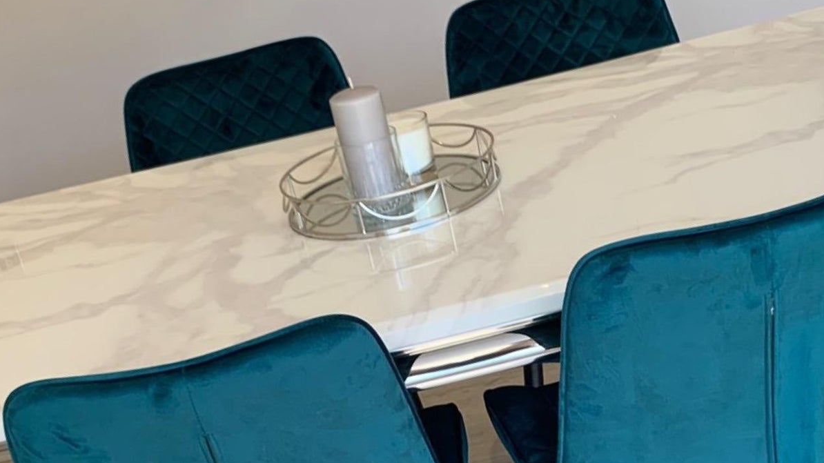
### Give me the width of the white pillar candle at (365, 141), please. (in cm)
about 6.5 cm

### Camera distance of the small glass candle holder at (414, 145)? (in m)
about 2.323 m

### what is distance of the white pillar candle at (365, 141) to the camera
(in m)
about 2.249 m

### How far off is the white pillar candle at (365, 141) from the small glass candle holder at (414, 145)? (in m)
about 0.096 m

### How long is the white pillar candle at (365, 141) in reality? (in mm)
about 141 mm

